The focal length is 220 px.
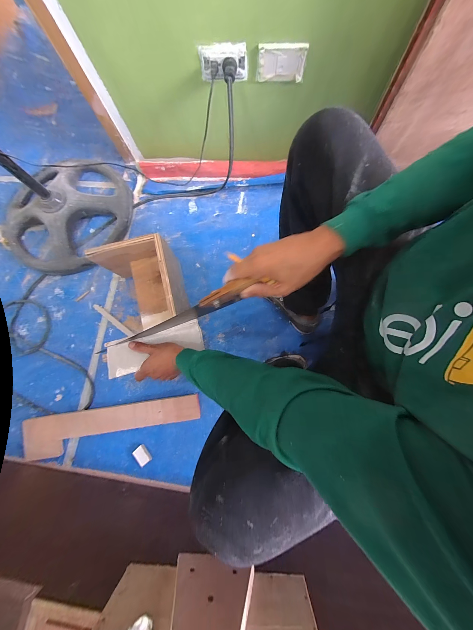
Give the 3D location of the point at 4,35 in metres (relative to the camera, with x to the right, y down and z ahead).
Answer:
(-1.057, -1.272, 1.007)

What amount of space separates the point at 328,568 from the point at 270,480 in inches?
14.84

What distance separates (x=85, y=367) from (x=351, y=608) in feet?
2.799

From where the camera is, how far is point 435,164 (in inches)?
10.82

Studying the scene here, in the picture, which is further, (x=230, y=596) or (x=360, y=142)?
(x=360, y=142)

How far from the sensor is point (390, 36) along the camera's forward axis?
0.518 metres

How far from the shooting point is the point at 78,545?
43.0cm

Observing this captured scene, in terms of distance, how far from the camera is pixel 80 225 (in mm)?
841

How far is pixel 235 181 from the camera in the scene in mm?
820

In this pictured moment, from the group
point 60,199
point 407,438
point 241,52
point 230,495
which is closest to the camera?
point 407,438

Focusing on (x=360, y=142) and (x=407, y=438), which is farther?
(x=360, y=142)

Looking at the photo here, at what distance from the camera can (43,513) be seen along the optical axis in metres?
0.507

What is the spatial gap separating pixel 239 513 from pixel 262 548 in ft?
0.141

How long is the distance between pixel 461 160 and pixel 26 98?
154.7 centimetres

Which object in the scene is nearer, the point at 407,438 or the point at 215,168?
the point at 407,438

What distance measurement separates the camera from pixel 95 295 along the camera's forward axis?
2.576 ft

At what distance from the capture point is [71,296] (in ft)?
2.575

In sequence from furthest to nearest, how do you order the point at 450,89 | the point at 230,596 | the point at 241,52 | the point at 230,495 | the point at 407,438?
1. the point at 241,52
2. the point at 450,89
3. the point at 230,596
4. the point at 230,495
5. the point at 407,438

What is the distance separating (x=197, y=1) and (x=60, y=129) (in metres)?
0.810

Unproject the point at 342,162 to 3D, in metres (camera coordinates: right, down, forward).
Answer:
(0.177, -0.253, 0.368)

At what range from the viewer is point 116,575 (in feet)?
1.227

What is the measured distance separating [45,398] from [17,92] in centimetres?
129.7

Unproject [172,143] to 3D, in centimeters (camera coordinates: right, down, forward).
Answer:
(-21.8, -58.4, 75.5)
